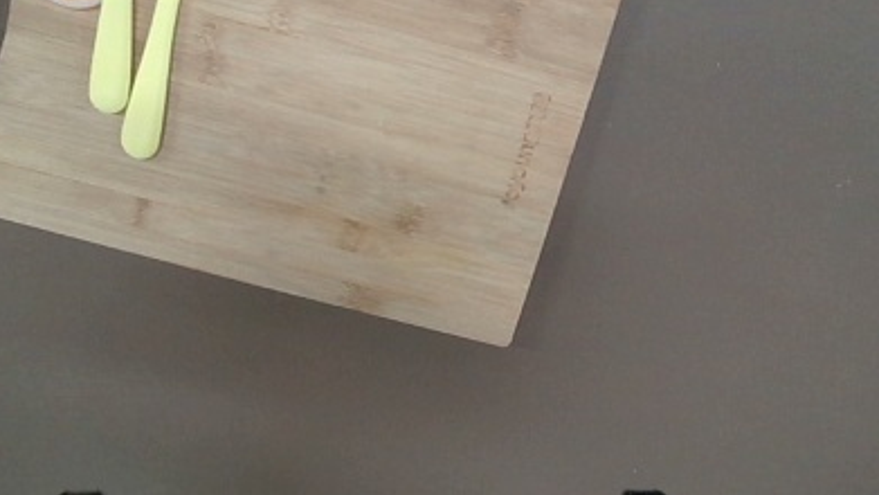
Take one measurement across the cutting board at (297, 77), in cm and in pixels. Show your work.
Actual span ≈ 32.2 cm
Edge pixels: (12, 1), (572, 151)
Span in the image = √((572 − 12)² + (151 − 1)²) = 580 px
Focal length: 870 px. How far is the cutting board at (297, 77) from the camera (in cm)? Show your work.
Depth = focal length × actual span ÷ span in the image = 870 × 32.2 ÷ 580 = 48.3 cm
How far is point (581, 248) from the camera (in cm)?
52.4
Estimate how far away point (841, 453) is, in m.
0.560
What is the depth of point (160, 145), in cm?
49.5
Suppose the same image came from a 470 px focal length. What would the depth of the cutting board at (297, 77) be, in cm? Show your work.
Depth = focal length × actual span ÷ span in the image = 470 × 32.2 ÷ 580 = 26.1 cm
